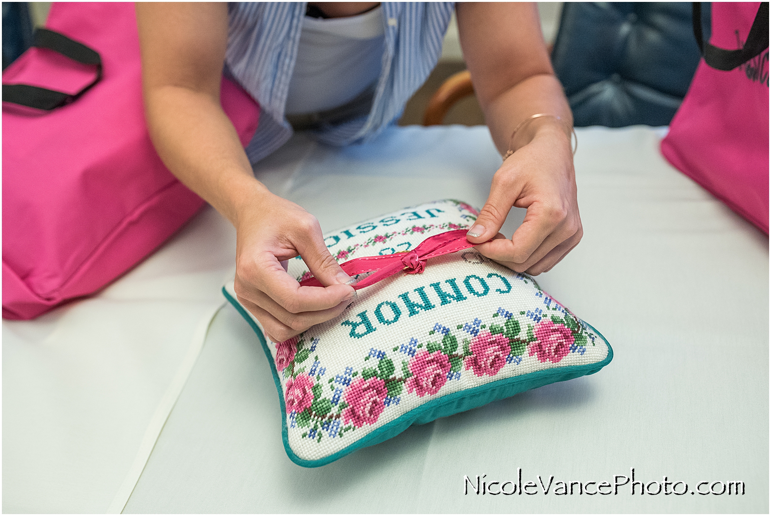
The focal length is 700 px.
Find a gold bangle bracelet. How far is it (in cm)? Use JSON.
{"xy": [534, 117], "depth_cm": 71.5}
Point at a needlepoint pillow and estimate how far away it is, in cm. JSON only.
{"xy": [417, 335], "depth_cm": 53.1}
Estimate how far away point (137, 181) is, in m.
0.772
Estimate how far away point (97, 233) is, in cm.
74.0
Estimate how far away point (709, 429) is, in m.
0.559
